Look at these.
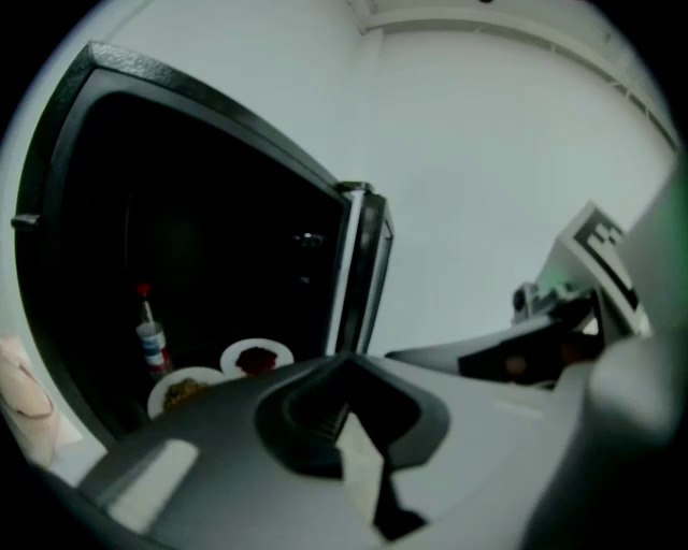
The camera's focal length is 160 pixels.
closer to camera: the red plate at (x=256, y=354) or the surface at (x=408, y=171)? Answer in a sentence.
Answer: It's the red plate at (x=256, y=354).
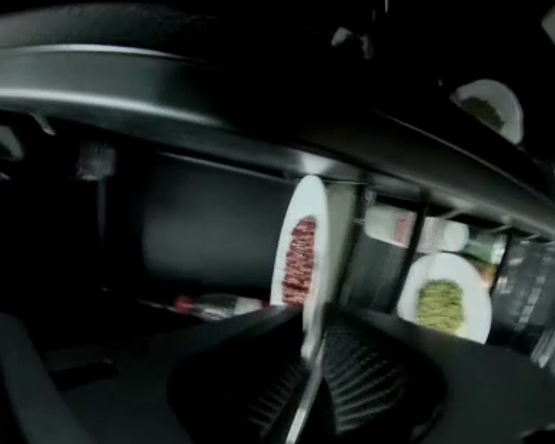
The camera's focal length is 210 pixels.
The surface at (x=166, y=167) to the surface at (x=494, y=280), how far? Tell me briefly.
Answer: Best guess: 47.2 centimetres.
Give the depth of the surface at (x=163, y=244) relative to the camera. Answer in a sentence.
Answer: That's 36.4 centimetres.
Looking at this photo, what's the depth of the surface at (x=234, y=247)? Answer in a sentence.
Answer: I'd say 36.8 centimetres.
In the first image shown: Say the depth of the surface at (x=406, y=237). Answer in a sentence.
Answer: It's roughly 61.3 centimetres from the lens.
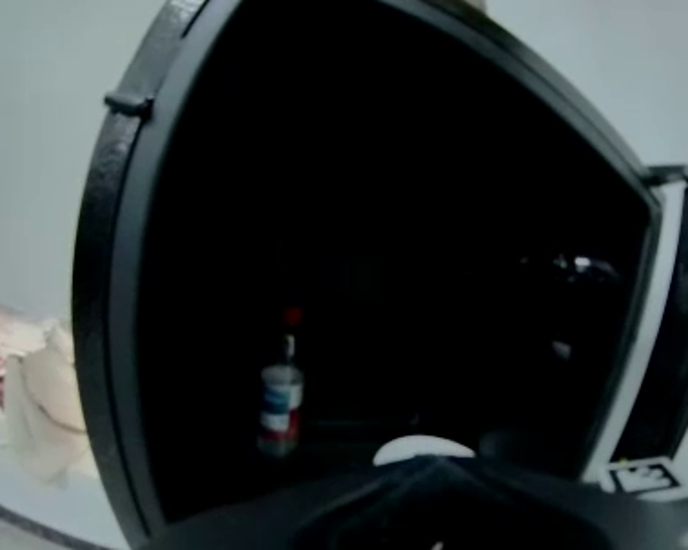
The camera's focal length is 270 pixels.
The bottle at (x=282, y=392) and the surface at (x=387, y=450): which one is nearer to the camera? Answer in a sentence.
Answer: Pretty sure it's the surface at (x=387, y=450).
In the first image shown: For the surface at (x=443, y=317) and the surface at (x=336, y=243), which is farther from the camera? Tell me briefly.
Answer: Probably the surface at (x=443, y=317).
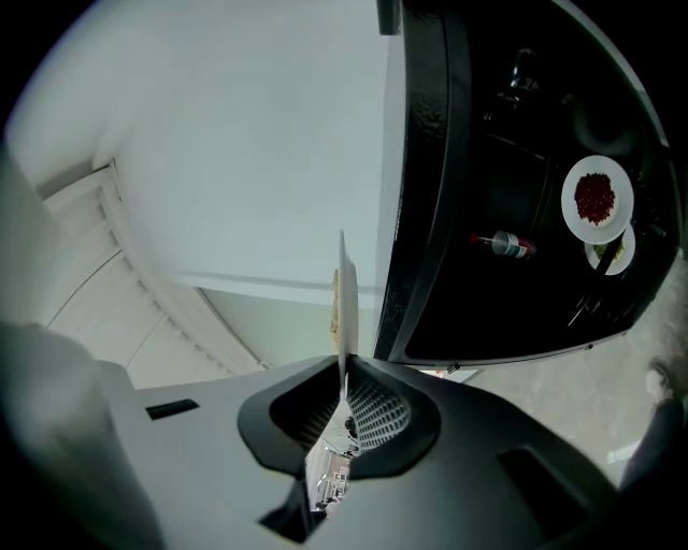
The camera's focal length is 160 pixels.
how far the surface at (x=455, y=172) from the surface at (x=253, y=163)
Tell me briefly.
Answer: Around 53.1 centimetres.
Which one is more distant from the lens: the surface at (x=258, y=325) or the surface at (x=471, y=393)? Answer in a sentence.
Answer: The surface at (x=258, y=325) is more distant.
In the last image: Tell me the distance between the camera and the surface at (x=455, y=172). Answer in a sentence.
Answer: It's roughly 6.3 centimetres from the lens.
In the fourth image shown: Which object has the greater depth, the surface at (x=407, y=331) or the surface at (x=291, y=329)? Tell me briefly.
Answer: The surface at (x=291, y=329), by depth.
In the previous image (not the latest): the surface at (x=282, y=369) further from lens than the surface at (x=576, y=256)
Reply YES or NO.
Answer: YES
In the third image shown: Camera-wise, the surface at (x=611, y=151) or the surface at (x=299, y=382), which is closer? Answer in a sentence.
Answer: The surface at (x=611, y=151) is nearer the lens.
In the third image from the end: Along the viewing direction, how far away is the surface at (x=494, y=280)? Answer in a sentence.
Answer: That's 16.3 centimetres.
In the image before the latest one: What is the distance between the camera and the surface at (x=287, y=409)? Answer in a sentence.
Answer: The camera is 35.7 centimetres from the surface at (x=287, y=409).
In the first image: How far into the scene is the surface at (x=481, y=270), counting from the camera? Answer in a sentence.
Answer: I'd estimate 49.4 centimetres.
